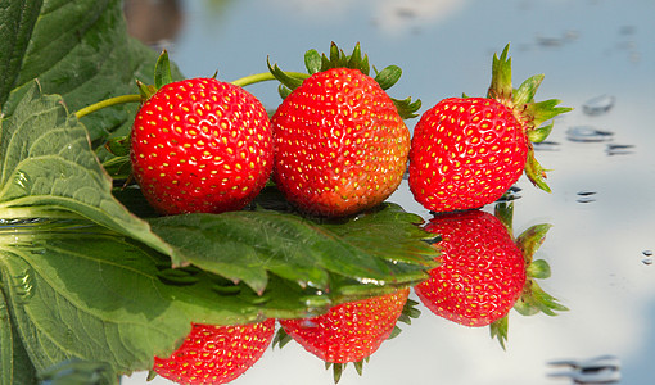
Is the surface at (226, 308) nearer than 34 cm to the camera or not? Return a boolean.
True
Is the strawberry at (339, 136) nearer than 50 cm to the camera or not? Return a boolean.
True
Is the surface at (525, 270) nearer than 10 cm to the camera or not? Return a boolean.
False
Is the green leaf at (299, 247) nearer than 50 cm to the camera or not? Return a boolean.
True
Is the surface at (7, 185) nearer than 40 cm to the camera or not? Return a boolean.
True
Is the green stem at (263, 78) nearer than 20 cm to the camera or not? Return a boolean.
False
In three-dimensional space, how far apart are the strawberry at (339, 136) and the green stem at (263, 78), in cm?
3.3 cm
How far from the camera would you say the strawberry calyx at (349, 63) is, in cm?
25.6 cm
